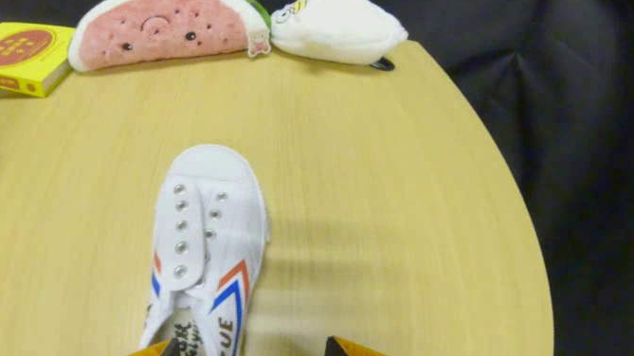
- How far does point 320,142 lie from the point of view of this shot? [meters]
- ~0.320 meters
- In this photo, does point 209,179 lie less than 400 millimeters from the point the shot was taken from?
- yes
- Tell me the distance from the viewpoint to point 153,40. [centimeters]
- ~33.0 centimeters
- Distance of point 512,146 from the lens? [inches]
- ~26.8 inches
